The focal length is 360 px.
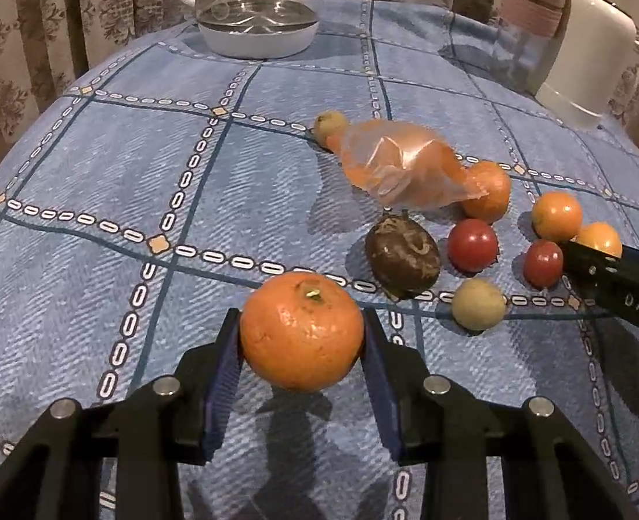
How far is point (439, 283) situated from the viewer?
0.19m

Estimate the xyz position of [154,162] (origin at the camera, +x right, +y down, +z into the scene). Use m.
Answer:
(-0.108, -0.062, 0.209)

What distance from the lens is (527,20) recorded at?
310 mm

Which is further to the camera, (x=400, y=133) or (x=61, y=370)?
(x=400, y=133)

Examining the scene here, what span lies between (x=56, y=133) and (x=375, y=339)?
264 mm

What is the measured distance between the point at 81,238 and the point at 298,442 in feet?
0.50

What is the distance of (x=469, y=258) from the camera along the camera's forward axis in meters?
0.18

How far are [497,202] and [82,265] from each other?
0.794ft

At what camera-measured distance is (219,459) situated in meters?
0.12

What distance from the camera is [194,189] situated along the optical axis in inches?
7.98

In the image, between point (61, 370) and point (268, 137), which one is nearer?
point (61, 370)

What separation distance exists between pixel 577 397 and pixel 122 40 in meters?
0.67

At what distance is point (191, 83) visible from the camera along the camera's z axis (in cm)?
27.5

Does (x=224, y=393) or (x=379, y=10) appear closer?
(x=224, y=393)

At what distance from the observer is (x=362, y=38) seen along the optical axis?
41.0 centimetres

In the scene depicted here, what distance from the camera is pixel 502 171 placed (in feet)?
0.67

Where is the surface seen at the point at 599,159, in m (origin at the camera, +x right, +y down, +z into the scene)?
(0.328, -0.105, 0.308)

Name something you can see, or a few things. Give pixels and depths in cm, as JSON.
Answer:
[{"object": "mandarin", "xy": [302, 334], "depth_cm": 9.8}, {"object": "blue checked tablecloth", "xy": [73, 215], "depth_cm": 17.1}]
